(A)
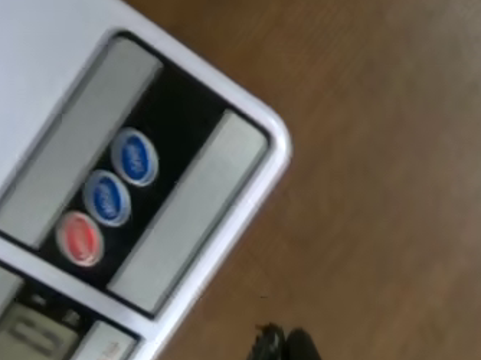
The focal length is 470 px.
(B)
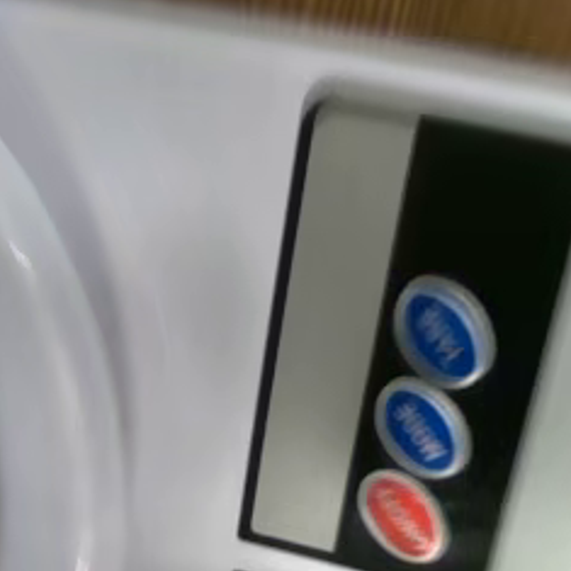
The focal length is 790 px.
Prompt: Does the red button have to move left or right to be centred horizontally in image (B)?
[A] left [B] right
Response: A

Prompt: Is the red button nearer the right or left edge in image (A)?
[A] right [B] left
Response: B

